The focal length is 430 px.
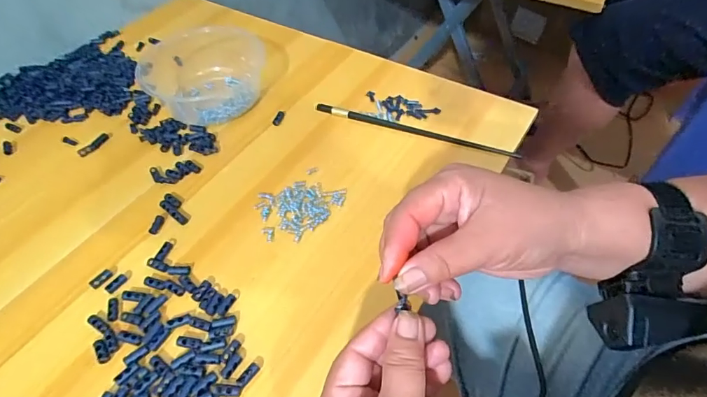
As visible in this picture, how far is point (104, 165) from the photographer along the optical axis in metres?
0.453

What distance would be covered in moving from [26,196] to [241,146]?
0.218 meters

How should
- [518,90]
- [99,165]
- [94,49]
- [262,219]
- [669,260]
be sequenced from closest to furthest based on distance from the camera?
[669,260] → [262,219] → [99,165] → [94,49] → [518,90]

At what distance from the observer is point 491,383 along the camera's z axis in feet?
1.356

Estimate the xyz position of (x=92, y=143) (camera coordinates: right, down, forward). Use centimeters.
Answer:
(-28.6, -6.0, 46.7)

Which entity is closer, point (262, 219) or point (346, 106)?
point (262, 219)

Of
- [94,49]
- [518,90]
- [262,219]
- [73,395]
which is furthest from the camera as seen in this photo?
[518,90]

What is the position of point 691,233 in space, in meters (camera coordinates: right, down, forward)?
(0.196, 0.020, 0.247)

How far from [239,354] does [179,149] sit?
243 millimetres

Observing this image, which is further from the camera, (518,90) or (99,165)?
(518,90)

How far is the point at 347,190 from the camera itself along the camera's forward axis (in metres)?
0.422

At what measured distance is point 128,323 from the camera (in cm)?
34.0

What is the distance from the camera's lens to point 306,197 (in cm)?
41.5

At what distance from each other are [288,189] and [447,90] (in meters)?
0.233

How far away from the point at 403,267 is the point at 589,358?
0.237 metres

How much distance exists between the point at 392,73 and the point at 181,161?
0.271 metres

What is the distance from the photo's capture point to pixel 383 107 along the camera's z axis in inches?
19.59

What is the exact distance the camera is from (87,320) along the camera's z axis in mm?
340

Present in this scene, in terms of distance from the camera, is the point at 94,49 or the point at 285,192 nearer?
the point at 285,192

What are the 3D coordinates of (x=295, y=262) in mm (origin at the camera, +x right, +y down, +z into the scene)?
(-51, 56, 373)

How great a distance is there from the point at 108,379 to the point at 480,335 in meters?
0.322

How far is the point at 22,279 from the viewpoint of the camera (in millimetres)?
376

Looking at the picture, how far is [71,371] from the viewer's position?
12.57 inches
